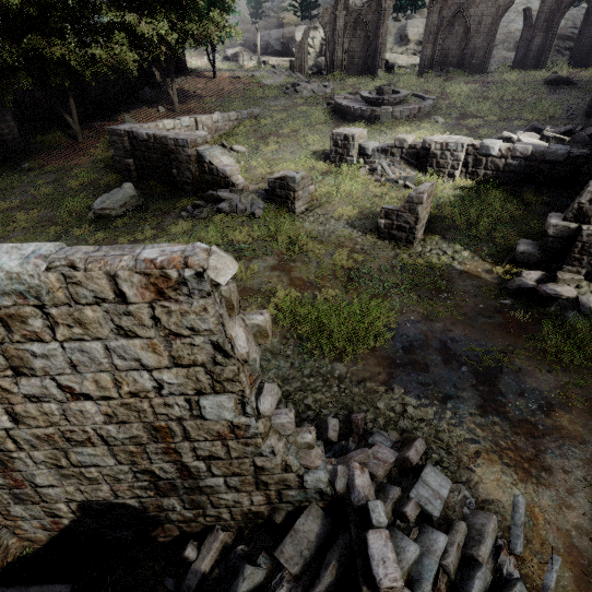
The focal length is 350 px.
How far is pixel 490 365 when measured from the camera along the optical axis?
26.4 ft

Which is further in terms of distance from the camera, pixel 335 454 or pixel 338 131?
pixel 338 131

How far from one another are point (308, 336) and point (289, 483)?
439cm

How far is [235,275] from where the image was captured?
10.0 m

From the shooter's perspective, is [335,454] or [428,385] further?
[428,385]

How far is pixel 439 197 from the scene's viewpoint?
1390 centimetres

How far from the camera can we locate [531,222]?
39.1ft

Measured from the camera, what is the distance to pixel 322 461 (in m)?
4.98

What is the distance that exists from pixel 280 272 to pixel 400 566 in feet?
24.7

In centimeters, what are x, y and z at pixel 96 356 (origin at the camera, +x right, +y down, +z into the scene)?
(-198, 60, 344)

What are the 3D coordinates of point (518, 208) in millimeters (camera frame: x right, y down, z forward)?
(7611, -3007, 12113)

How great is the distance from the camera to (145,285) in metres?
3.04

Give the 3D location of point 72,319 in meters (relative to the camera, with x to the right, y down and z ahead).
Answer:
(-2.05, 0.22, 3.18)

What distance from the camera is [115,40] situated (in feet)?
70.8

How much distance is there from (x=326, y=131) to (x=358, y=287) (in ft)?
47.2

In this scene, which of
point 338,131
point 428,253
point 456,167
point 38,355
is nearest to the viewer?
point 38,355

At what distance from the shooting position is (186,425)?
13.4 feet

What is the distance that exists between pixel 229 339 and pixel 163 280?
34.4 inches

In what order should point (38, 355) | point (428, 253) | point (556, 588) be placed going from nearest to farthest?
point (38, 355) < point (556, 588) < point (428, 253)

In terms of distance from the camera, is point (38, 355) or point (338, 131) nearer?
point (38, 355)

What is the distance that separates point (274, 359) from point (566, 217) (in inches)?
336

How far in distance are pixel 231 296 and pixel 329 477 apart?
11.2ft

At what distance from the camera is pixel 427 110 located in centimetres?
2196
